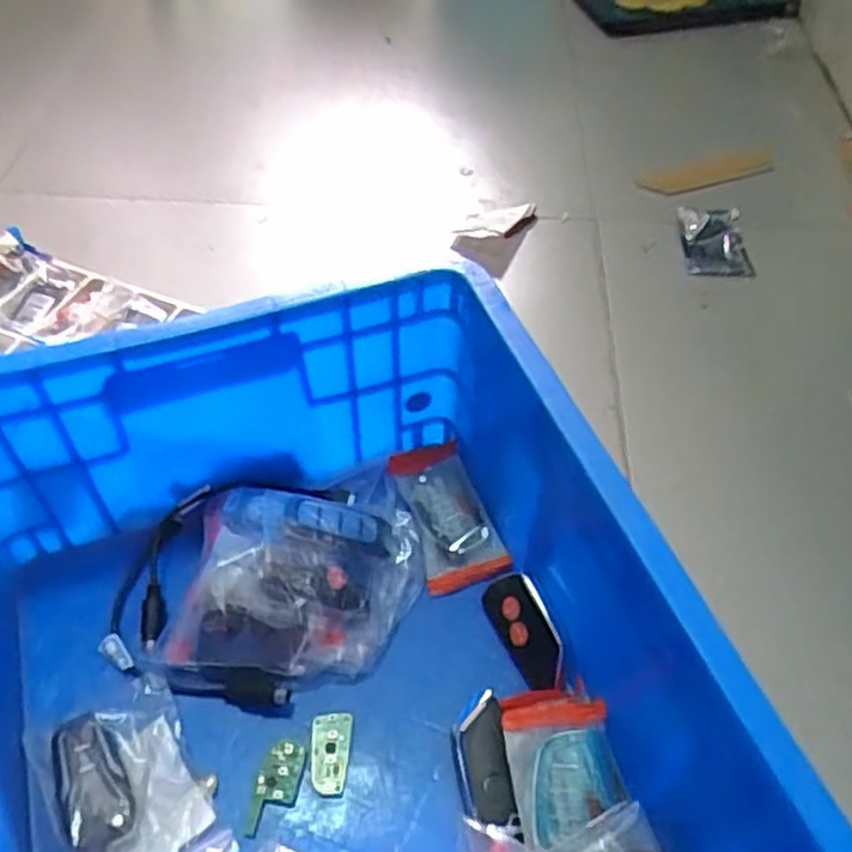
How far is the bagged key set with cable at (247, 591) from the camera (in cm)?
47.2
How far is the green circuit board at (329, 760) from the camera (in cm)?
42.6
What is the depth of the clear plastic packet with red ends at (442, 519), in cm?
51.5
